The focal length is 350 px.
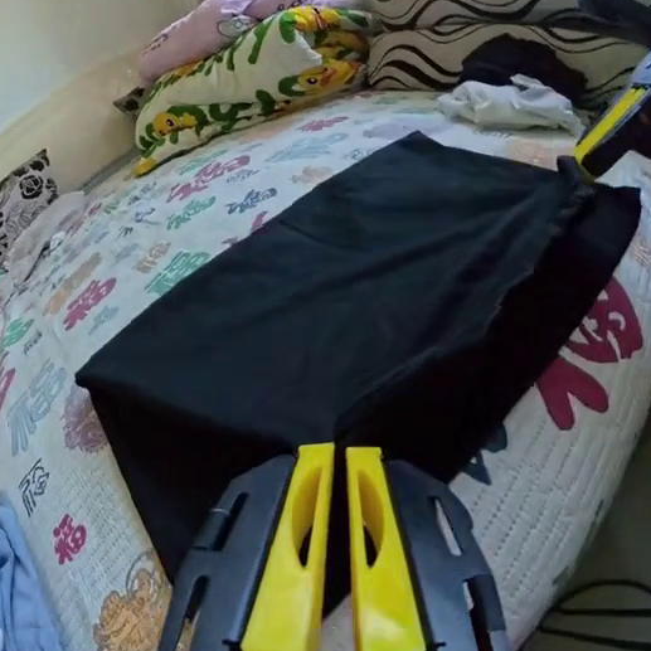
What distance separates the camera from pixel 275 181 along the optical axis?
707 millimetres

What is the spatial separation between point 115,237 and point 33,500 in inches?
29.11

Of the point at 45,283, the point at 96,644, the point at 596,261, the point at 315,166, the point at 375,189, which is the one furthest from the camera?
the point at 45,283

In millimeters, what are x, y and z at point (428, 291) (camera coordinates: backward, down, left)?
(-351, -37, -102)

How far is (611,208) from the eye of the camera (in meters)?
0.39

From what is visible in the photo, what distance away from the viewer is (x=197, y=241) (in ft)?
2.06

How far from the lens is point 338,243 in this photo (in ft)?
1.46

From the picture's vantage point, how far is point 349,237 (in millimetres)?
449

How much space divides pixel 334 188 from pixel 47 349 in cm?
62.8

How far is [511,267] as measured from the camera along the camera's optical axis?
34.5 cm

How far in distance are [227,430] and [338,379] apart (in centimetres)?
10.7

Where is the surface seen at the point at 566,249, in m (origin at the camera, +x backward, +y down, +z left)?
(-0.347, -0.102, -0.261)

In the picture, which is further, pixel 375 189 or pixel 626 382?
pixel 375 189

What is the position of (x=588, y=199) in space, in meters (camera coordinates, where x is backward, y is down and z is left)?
(-0.400, -0.197, -0.342)

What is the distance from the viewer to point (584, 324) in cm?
28.9

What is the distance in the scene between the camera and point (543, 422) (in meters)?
0.23

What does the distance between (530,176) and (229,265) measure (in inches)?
17.64

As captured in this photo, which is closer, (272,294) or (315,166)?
(272,294)

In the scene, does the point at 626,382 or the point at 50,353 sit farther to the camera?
the point at 50,353

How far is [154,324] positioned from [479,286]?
38.1cm

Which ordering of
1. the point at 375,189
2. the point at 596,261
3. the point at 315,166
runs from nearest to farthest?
the point at 596,261, the point at 375,189, the point at 315,166

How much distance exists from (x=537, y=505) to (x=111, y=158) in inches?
96.73

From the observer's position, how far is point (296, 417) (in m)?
0.29
